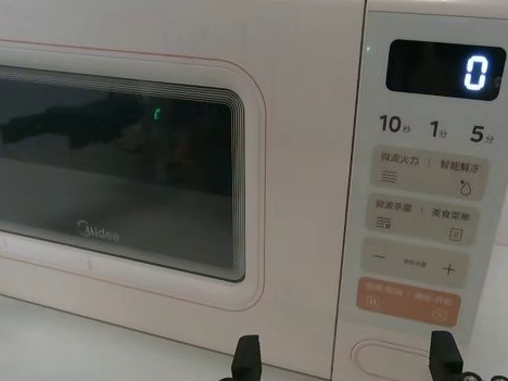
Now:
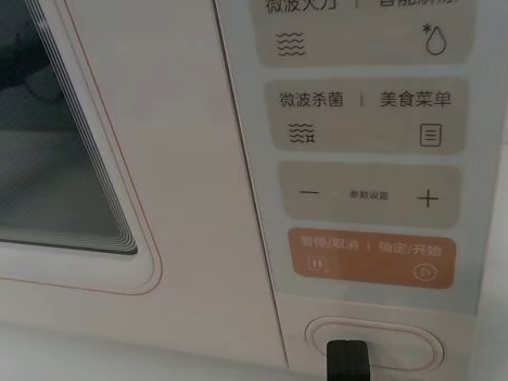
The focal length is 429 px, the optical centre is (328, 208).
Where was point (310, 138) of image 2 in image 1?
[388, 226]
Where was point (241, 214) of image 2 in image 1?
[331, 264]
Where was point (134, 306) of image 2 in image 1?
[227, 320]
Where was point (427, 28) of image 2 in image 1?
[462, 182]
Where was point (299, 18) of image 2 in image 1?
[397, 165]
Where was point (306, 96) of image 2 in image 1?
[391, 203]
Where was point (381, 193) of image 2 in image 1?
[422, 263]
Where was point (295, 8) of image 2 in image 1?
[396, 160]
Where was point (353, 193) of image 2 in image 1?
[405, 260]
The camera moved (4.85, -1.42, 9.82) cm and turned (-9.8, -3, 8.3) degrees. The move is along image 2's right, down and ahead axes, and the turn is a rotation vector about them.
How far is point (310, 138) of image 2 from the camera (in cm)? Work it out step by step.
Match in image 1: (388, 226)
Lens distortion: small
Without the rotation = (388, 226) rotated by (9.8, 3, -8.3) degrees = (408, 142)
Parallax in x = 408 - 310 = 98 px
Pixels from centre = 408 - 328 = 80 px
Depth = (focal length * move right - pixels from centre * move ahead) / parallax = (429 * 4.85 - 80 * 9.82) / 98 = (2080.65 - 785.6) / 98 = 1295.05 / 98 = 13.2 cm
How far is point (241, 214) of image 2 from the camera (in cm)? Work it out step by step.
Match in image 1: (331, 264)
Lens distortion: small
Without the rotation = (331, 264) rotated by (9.8, 3, -8.3) degrees = (356, 188)
Parallax in x = 356 - 241 = 115 px
Pixels from centre = 356 - 328 = 28 px
Depth = (focal length * move right - pixels from centre * move ahead) / parallax = (429 * 4.85 - 28 * 9.82) / 115 = (2080.65 - 274.96) / 115 = 1805.69 / 115 = 15.7 cm
